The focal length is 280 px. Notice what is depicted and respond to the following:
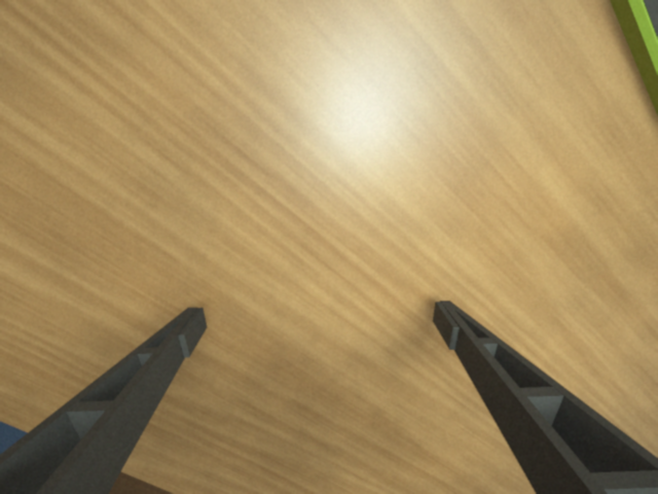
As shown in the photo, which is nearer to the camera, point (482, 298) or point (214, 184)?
point (214, 184)

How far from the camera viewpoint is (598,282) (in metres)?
0.130

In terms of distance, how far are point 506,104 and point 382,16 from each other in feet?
0.175

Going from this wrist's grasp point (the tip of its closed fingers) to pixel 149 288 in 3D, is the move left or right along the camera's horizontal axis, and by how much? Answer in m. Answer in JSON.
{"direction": "left", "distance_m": 0.075}

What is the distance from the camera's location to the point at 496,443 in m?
0.168

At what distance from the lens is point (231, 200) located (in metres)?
0.111

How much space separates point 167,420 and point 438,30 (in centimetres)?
21.6

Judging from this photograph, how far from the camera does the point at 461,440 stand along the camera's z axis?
16.6 centimetres

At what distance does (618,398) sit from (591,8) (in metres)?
0.193

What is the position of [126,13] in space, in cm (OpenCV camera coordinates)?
(-6.4, -7.4, 8.9)

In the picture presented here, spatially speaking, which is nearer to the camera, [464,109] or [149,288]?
[464,109]

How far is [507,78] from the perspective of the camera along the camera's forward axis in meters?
0.099

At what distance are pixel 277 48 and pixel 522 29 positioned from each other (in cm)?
8.3

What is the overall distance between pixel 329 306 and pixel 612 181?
0.128 metres

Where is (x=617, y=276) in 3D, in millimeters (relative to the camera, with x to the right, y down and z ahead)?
(133, 14, 130)

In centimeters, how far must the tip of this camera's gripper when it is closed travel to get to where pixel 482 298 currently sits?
7.7

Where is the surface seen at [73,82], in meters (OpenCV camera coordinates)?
(-0.087, -0.056, 0.095)

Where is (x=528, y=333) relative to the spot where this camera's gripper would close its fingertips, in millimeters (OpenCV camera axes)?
(104, 14, 16)

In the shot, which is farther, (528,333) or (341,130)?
(528,333)

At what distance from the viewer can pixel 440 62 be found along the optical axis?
3.80 inches

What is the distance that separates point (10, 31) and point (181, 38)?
0.053m

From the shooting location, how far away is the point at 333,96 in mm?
99

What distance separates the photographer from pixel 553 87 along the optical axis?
0.101 metres

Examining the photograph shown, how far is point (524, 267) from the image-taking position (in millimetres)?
126
